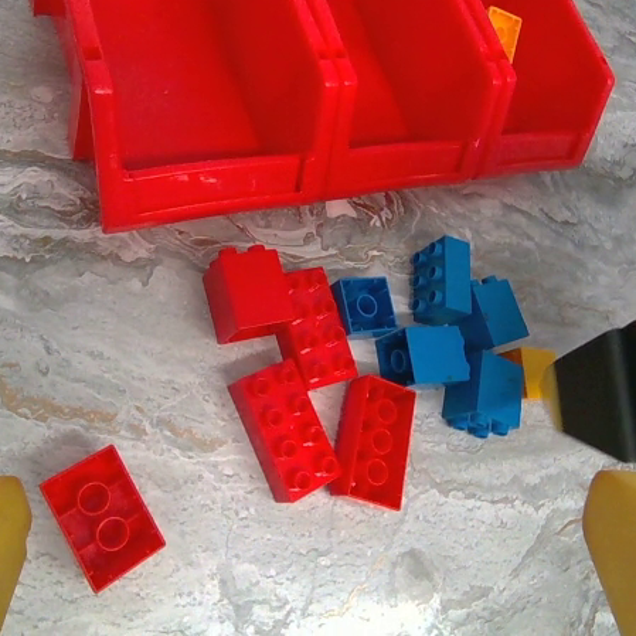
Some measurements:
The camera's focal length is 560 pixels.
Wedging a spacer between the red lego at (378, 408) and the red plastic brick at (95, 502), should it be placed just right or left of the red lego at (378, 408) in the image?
Left.

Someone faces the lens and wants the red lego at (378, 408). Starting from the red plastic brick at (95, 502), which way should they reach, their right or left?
Left.

